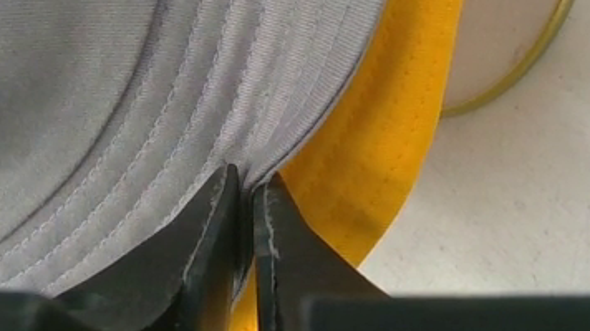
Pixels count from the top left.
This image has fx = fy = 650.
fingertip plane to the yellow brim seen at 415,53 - 2.0 cm
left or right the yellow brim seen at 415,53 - Right
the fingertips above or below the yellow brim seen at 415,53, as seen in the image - Below
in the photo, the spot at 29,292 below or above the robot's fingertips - Below
